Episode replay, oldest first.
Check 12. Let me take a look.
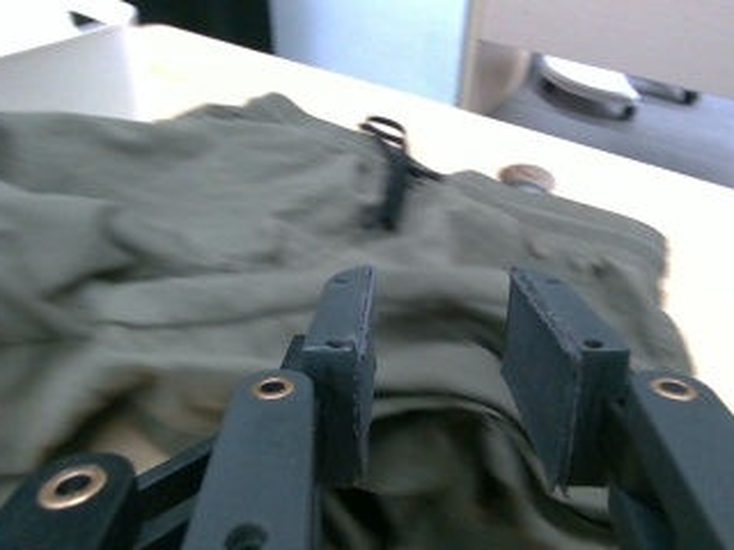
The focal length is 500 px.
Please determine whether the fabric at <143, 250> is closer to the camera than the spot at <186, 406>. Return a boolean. false
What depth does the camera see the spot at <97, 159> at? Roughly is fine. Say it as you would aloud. thirteen inches
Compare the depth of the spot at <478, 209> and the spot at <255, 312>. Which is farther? the spot at <478, 209>
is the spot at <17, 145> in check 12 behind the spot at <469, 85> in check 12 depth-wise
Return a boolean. false
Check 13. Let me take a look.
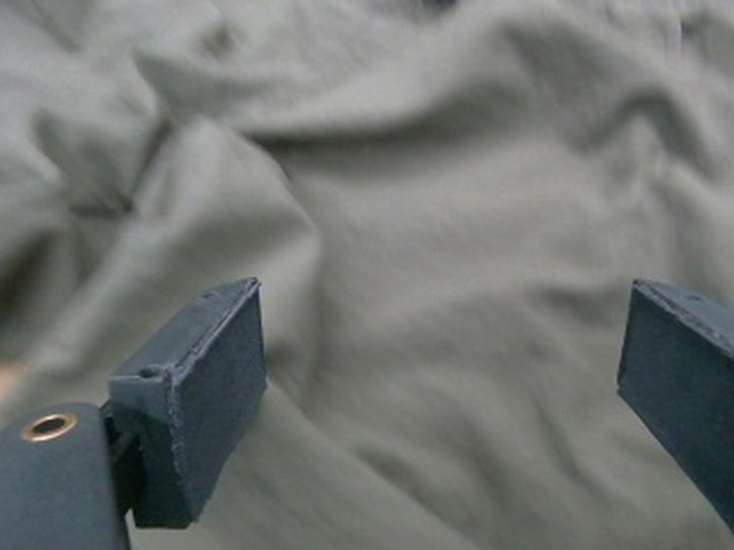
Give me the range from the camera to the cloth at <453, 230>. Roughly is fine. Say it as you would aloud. seven inches
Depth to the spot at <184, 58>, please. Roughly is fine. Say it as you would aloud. ten inches
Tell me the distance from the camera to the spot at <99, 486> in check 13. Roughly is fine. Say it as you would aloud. two inches
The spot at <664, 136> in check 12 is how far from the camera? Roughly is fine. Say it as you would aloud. sixty-six inches
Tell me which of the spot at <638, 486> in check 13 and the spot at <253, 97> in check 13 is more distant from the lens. the spot at <253, 97> in check 13
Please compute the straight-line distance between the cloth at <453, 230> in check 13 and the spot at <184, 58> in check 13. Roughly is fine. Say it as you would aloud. seven inches
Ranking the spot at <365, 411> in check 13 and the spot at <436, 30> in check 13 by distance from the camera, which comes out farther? the spot at <436, 30> in check 13
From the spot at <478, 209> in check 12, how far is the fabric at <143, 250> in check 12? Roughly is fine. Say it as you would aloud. seven inches
